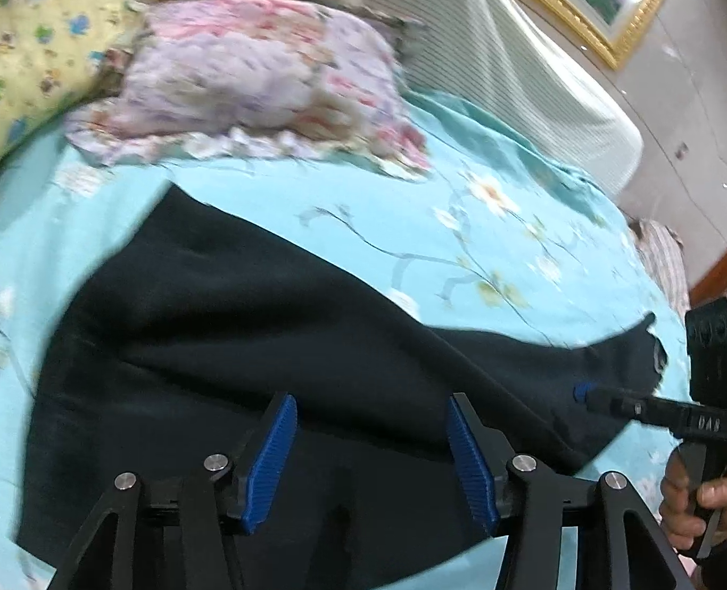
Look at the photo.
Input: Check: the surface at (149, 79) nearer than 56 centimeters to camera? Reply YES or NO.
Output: YES
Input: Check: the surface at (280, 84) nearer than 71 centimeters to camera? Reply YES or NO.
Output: YES
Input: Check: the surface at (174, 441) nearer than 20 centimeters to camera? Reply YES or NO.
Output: YES
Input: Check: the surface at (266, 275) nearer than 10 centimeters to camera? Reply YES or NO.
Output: NO
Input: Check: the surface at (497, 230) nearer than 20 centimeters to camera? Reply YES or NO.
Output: NO
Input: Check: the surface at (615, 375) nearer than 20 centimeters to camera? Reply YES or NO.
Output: NO
